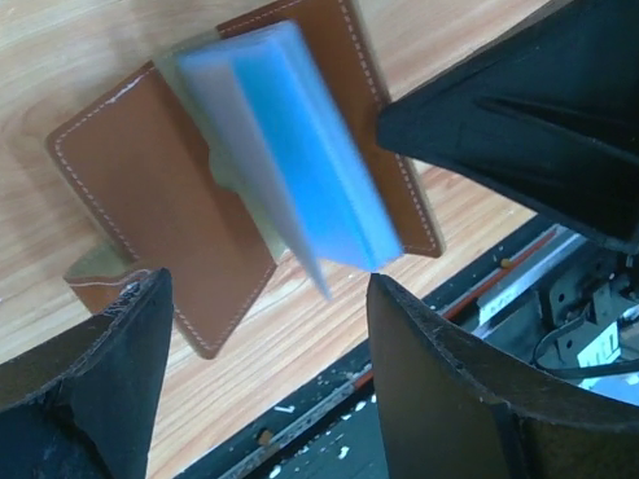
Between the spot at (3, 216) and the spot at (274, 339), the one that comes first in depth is the spot at (3, 216).
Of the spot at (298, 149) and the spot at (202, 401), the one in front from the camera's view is the spot at (298, 149).
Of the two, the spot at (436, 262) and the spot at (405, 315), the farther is the spot at (436, 262).
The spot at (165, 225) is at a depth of 203 millimetres.
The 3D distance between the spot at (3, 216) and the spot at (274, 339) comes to 135 millimetres.
